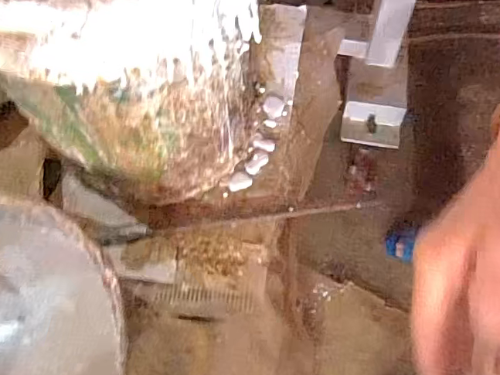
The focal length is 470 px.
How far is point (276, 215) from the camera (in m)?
0.477
